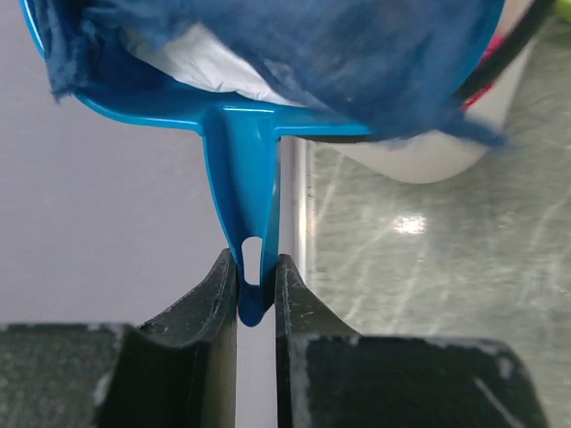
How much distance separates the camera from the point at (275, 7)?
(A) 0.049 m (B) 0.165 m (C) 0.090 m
(C) 0.090 m
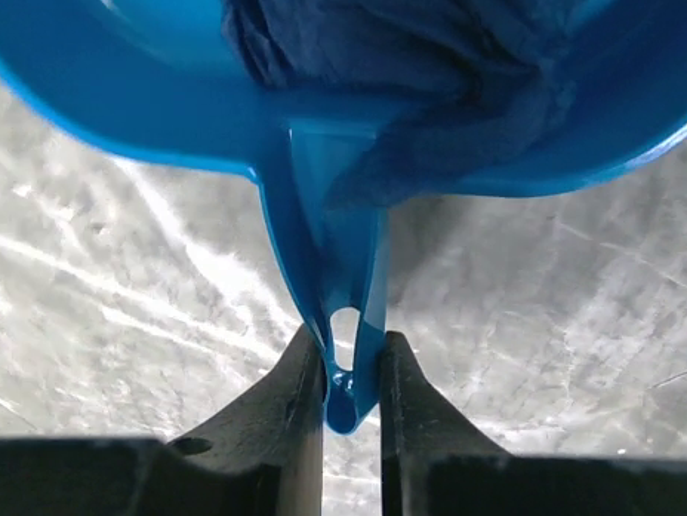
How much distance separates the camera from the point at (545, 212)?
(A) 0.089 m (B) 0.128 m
(B) 0.128 m
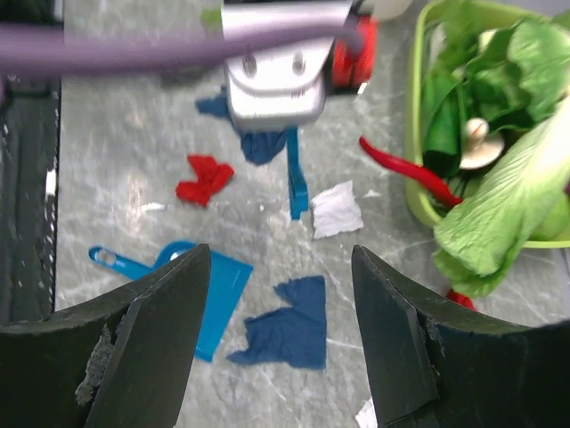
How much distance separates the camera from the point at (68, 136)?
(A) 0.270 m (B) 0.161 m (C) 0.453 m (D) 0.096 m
(C) 0.453 m
